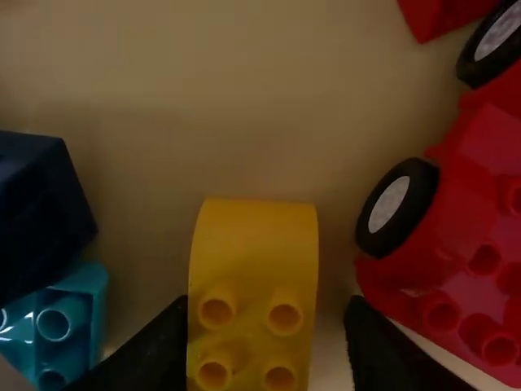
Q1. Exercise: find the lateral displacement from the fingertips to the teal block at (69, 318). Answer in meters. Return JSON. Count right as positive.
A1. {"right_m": -0.051}

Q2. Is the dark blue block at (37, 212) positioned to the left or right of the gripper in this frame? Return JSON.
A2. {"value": "left"}

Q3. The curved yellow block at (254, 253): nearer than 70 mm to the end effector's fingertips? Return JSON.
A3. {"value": true}

